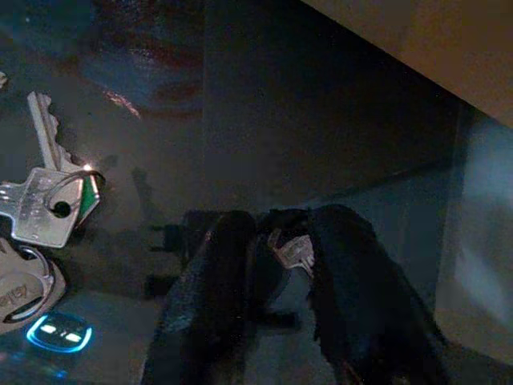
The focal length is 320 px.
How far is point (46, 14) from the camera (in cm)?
12.2
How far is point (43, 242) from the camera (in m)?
0.108
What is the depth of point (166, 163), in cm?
12.4
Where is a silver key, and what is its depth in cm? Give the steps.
Location: (27, 202)
Opposite edges: (30, 243), (45, 168)
Span in the image = √((45 - 30)² + (243 - 168)²) = 76 px
Physical span ≈ 2.6 cm
Depth = focal length × physical span / span in the image = 320 × 2.6 / 76 = 10.9 cm
